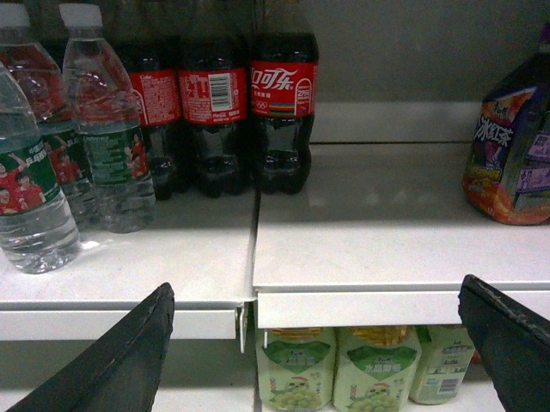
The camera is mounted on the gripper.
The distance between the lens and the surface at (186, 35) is 37.8 cm.
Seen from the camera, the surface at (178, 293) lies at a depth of 30.5 cm.
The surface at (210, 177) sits 43.6 cm from the camera.
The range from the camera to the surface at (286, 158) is 42.1 cm.
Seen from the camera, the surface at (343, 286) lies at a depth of 29.3 cm.
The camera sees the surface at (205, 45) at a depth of 36.4 cm.
